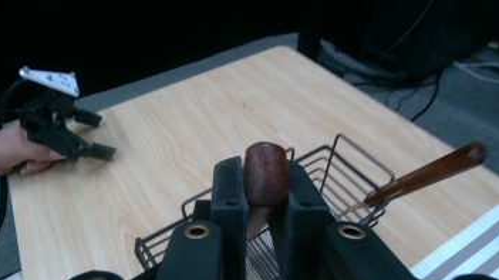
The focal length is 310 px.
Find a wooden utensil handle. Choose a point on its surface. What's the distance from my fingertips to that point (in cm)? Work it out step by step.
Where the fingertips would meet: pixel (249, 188), depth ≈ 11.2 cm
Wooden utensil handle: pixel (468, 157), depth ≈ 18.6 cm
Forward = object depth - fingertip depth = 18.6 - 11.2 = 7.4 cm
Right of the fingertips ≈ 13.9 cm
Down from the fingertips ≈ -1.5 cm
Total distance = √(forward² + right² + down²) = √(7.4² + 13.9² + (-1.5)²) = 15.8 cm
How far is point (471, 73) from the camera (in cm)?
165.2
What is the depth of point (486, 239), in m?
0.365
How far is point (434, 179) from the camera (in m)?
0.208
